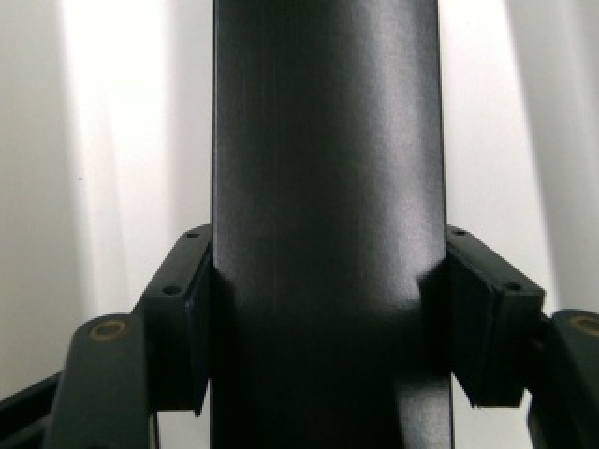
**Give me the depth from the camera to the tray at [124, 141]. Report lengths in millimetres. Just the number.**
138

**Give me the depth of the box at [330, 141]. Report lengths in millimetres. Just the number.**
79

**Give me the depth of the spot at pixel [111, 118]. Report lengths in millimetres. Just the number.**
138

